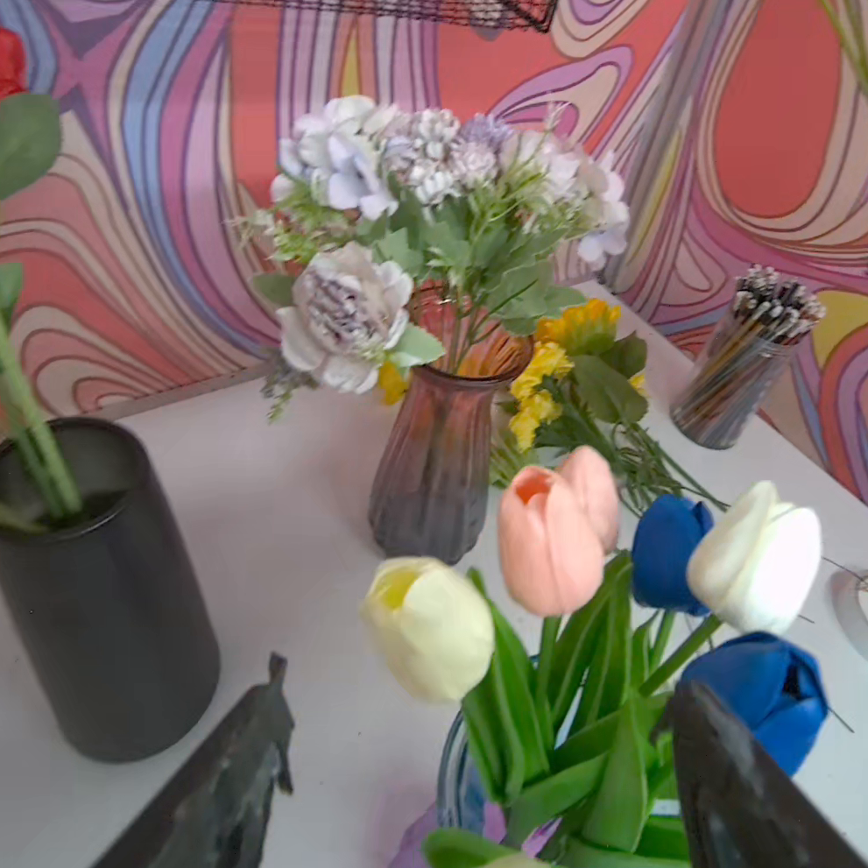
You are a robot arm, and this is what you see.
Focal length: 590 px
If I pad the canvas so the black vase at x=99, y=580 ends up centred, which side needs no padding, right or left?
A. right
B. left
A.

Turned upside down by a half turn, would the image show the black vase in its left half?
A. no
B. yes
A.

